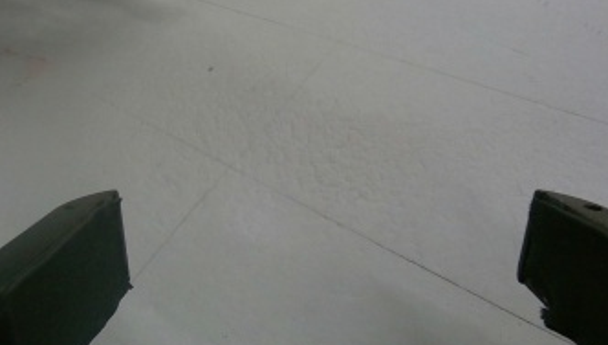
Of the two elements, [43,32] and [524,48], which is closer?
[524,48]

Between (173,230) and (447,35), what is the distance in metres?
0.167

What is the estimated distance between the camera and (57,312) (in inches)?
2.45

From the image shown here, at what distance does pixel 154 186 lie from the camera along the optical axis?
17.4 cm

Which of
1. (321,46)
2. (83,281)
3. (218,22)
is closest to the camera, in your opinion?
(83,281)

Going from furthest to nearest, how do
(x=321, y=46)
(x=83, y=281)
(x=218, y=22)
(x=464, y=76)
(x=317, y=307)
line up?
(x=218, y=22) > (x=321, y=46) > (x=464, y=76) > (x=317, y=307) > (x=83, y=281)

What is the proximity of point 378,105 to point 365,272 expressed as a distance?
8.1 centimetres

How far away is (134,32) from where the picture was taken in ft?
0.787

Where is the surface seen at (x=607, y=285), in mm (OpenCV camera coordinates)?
(53, 20, 71)

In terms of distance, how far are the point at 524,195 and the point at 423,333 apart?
0.068 metres

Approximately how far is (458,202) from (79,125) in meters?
0.184

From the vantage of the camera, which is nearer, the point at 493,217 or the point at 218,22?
the point at 493,217

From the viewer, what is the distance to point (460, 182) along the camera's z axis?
162mm

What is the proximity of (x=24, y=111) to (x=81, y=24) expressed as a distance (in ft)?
0.245

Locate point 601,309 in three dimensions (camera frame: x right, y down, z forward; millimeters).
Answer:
(53, 24, 73)

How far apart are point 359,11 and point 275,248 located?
0.149m

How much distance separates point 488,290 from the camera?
137mm

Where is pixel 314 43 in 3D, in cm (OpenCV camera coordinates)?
(0.5, -7.0, 21.7)

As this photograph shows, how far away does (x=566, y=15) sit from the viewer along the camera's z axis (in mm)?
211

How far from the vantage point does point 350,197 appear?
16.2 cm

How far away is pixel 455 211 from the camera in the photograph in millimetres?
155

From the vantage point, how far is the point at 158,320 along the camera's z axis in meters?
0.140
